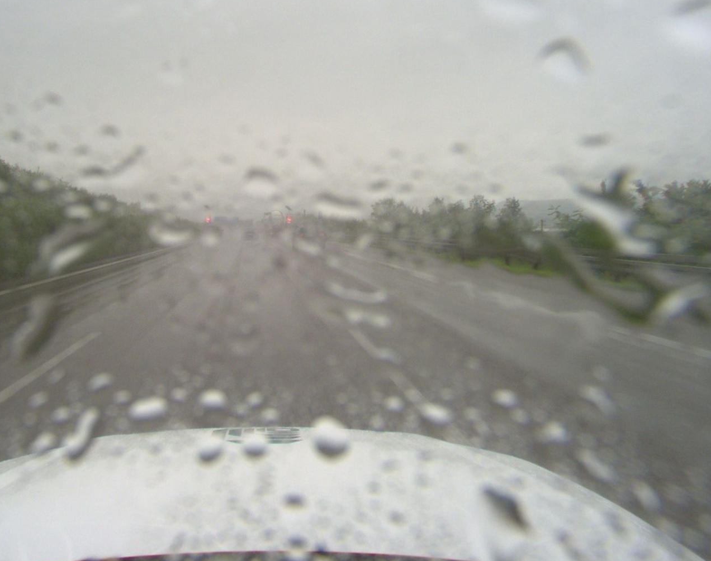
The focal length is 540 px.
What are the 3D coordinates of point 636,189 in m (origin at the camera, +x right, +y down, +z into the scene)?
(12.12, -4.29, 27.18)

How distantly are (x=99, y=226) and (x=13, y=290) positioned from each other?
1258 centimetres

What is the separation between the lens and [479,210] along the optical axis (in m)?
35.6

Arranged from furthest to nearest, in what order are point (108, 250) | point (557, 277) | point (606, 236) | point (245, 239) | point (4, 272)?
point (245, 239)
point (108, 250)
point (606, 236)
point (557, 277)
point (4, 272)

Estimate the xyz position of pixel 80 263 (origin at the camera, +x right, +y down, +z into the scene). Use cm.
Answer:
(-1073, -66, 1931)

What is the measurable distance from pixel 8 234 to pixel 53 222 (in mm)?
2884

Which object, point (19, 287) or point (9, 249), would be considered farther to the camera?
point (9, 249)

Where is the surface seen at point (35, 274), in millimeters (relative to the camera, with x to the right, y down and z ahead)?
(-9967, -165, 15237)

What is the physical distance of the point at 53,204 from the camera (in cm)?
1781

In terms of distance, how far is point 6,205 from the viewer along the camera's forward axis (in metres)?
18.1

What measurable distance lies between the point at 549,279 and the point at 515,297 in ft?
16.3

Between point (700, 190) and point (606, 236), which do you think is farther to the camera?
point (700, 190)

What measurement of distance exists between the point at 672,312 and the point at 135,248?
86.3 feet

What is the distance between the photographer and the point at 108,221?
26.7 metres

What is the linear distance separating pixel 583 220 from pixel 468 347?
61.3 feet

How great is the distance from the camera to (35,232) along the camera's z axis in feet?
51.9

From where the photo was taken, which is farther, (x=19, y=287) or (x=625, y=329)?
(x=19, y=287)

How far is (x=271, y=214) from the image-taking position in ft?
244

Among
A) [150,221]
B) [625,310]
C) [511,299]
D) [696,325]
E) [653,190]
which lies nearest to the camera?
[696,325]

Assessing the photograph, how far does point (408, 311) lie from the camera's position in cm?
992

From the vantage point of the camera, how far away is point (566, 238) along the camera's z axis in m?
23.0

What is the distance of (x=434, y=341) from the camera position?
7.37m

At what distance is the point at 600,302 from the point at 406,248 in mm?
22573
